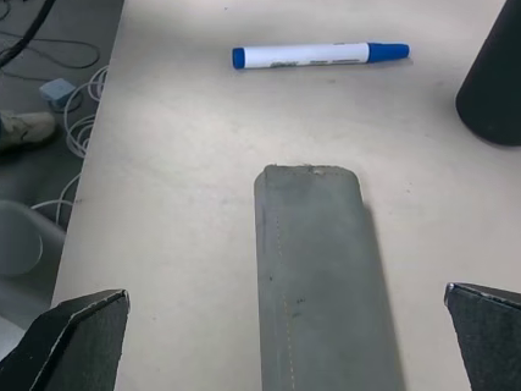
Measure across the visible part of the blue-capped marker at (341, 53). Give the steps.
Actual size ≈ 12.2 cm
Opposite edges: (232, 58), (407, 51)
Apparent size = √((407 − 232)² + (58 − 51)²) = 175 px
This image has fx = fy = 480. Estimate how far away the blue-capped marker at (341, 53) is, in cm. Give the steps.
Distance = focal length × actual size / apparent size = 480 × 12.2 / 175 = 33.5 cm
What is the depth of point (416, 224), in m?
0.260
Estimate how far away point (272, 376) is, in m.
0.208
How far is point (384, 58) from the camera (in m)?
0.326
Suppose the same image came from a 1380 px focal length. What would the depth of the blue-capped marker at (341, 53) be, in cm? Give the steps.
Distance = focal length × actual size / apparent size = 1380 × 12.2 / 175 = 96.2 cm
